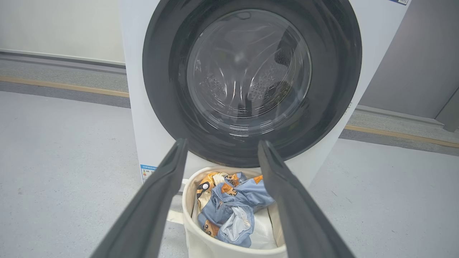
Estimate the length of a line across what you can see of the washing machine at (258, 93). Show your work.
Actual size ≈ 61.0 cm
Edges: (129, 93), (363, 93)
Size in the image = 363 - 129 = 234 px
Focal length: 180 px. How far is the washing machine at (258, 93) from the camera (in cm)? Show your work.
Distance = focal length × actual size / size in the image = 180 × 61.0 / 234 = 46.9 cm
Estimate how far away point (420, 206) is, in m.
0.794
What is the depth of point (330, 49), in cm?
36.5
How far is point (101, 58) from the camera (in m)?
1.318
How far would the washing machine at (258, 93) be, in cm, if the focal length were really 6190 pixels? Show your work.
Distance = focal length × actual size / size in the image = 6190 × 61.0 / 234 = 1613.6 cm
